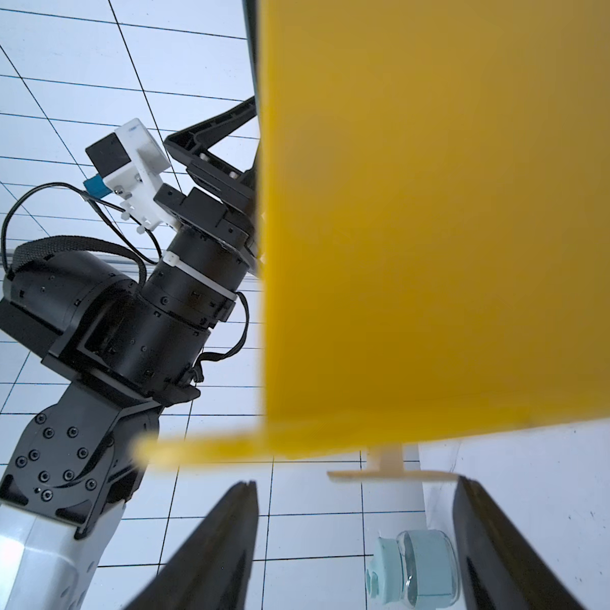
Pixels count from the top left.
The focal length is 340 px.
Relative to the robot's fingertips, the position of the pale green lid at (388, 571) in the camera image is lower.
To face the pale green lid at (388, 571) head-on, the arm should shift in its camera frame down.
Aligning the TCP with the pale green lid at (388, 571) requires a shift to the right.
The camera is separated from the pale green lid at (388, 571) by 44.8 centimeters.
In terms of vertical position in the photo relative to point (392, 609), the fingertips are further up.
